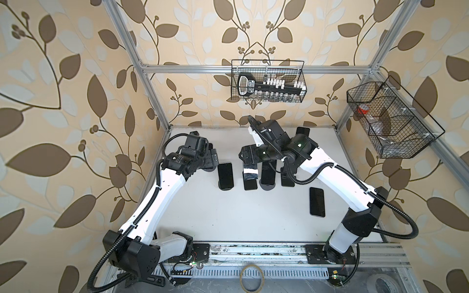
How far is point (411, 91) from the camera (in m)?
0.721
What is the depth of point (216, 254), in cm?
76.7
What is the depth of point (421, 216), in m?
0.698
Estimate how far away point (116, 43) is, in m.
0.802
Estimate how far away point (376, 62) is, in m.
0.891
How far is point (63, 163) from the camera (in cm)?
56.4
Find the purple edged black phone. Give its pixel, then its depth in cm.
(316, 204), 88.3 cm
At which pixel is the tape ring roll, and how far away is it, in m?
(262, 274), 0.703 m
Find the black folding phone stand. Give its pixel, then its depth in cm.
(286, 181), 95.8 cm
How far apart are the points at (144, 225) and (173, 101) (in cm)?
86.7
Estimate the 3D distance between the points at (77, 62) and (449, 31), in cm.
126.2
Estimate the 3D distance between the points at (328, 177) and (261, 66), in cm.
68.9
